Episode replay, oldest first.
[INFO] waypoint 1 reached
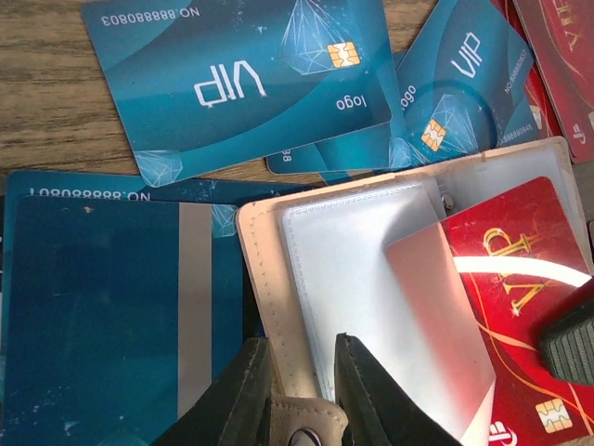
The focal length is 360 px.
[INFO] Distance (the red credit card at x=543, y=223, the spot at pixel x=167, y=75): 120 millimetres
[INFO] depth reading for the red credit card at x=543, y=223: 111 millimetres
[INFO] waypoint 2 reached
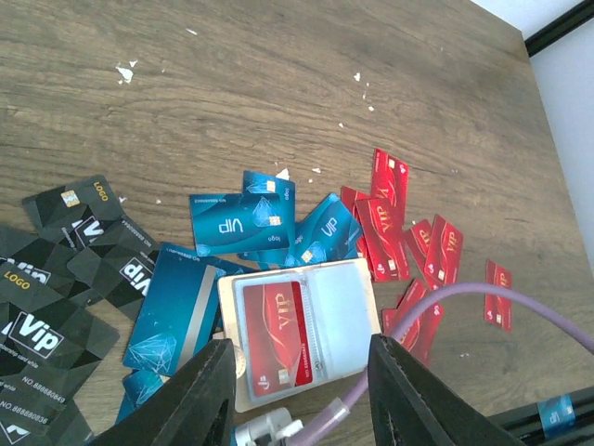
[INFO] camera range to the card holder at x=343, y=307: 343 millimetres
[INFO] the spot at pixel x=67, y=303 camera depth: 238 millimetres
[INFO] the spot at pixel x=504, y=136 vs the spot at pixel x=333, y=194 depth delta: 231 millimetres
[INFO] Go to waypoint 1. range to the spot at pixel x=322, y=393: 104 millimetres
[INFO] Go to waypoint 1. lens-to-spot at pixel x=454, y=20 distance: 150 millimetres
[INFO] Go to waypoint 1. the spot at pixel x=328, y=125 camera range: 120 millimetres
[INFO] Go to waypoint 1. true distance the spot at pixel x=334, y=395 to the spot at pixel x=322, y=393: 3 millimetres
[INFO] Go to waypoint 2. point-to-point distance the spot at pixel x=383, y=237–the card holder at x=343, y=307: 100 millimetres
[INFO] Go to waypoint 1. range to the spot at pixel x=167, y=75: 102 millimetres
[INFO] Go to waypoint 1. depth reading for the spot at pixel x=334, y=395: 104 millimetres
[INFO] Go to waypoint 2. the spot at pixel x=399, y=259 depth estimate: 405 millimetres
